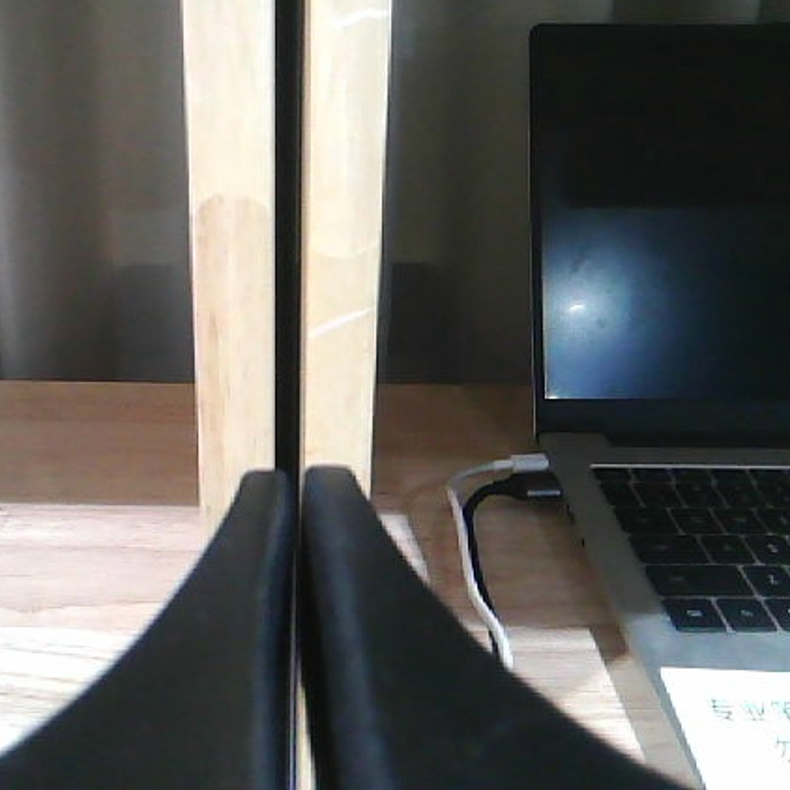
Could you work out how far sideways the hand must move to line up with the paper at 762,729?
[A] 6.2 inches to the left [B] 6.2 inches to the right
[B] 6.2 inches to the right
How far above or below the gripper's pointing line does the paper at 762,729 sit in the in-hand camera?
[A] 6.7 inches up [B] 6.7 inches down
[B] 6.7 inches down
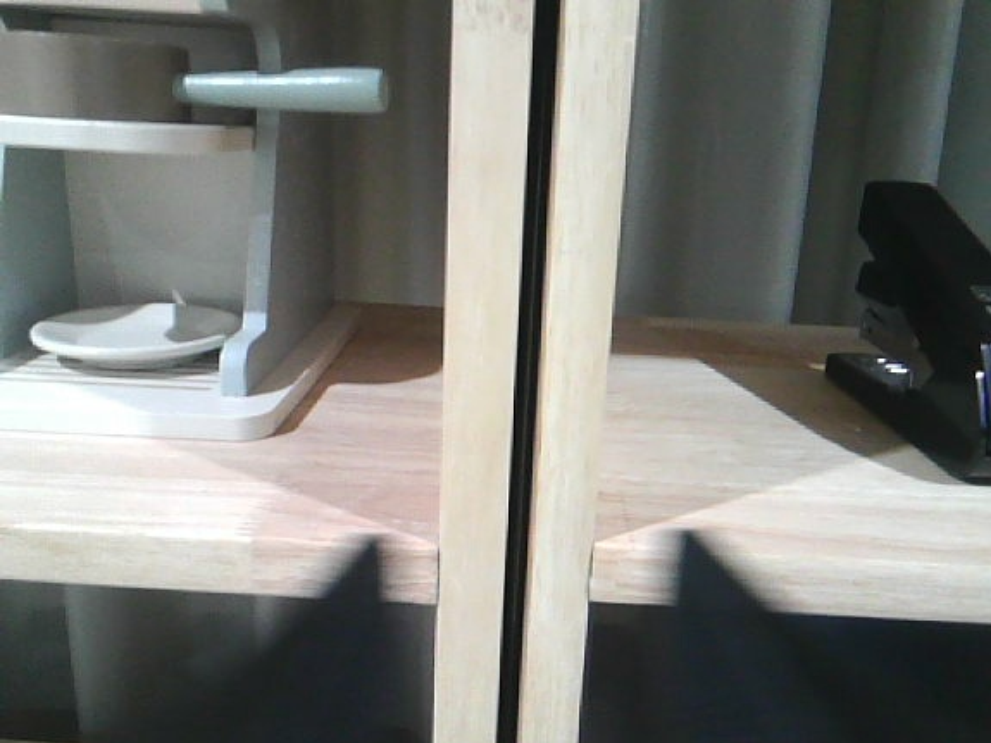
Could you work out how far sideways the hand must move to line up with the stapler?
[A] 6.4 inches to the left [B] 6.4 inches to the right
[B] 6.4 inches to the right
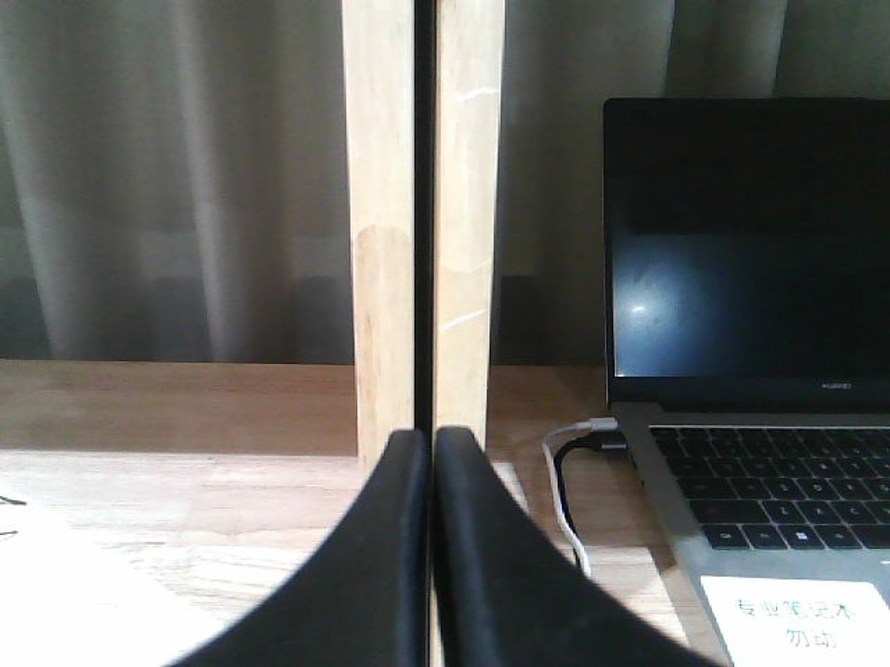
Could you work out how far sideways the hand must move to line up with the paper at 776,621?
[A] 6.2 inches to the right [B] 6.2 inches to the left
[A] 6.2 inches to the right
